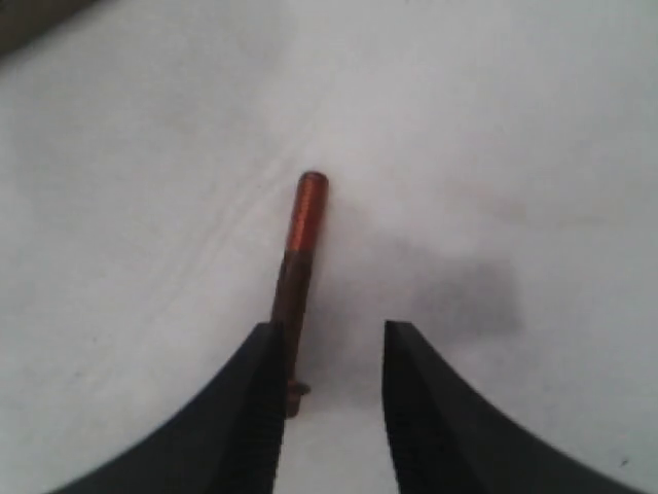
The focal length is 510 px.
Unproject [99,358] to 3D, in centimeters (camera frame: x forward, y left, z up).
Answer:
(14.3, 6.5, -3.7)

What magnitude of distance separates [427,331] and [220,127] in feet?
0.290

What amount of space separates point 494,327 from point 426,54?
9.0 centimetres

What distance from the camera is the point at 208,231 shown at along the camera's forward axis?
0.493ft

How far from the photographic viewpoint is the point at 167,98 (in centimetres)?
15.3

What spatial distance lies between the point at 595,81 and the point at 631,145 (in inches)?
0.96

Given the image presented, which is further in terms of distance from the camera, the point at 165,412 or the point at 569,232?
the point at 569,232

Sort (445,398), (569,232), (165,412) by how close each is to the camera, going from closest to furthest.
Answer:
1. (445,398)
2. (165,412)
3. (569,232)

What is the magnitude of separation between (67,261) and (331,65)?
98 millimetres

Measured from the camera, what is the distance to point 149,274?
0.147 m

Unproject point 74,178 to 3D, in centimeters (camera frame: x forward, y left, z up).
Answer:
(14.7, 7.3, 1.3)

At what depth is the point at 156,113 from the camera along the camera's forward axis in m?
0.152

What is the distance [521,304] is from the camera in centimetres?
15.9

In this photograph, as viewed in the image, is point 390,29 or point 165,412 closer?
point 165,412

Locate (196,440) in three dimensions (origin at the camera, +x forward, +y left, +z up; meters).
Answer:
(0.071, 0.018, -0.030)

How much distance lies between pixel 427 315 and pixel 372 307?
1.7 centimetres

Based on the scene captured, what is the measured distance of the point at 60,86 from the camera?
0.150 metres

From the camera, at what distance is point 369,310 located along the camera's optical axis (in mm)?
154

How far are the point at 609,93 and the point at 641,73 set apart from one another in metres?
0.014

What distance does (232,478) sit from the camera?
0.208ft

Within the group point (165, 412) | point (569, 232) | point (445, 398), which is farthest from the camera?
point (569, 232)

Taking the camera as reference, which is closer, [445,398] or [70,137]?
[445,398]

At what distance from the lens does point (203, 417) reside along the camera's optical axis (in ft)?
0.254
